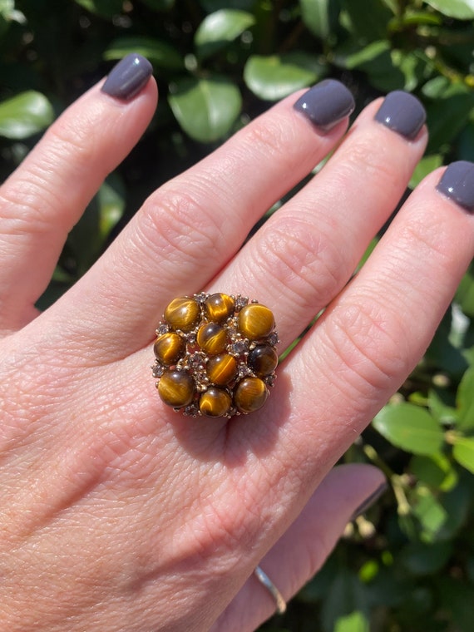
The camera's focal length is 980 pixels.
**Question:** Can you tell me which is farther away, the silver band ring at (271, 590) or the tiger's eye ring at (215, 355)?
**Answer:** The silver band ring is more distant.

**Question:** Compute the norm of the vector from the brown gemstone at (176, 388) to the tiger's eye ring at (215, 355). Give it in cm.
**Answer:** About 0.9 centimeters.

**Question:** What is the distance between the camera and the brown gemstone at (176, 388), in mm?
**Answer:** I'd estimate 176 millimeters.

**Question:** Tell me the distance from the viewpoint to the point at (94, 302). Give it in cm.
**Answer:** Somewhere near 19.2 centimeters.

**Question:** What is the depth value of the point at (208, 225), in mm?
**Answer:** I'd say 193 millimeters.

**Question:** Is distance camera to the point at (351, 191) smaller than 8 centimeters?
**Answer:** No.

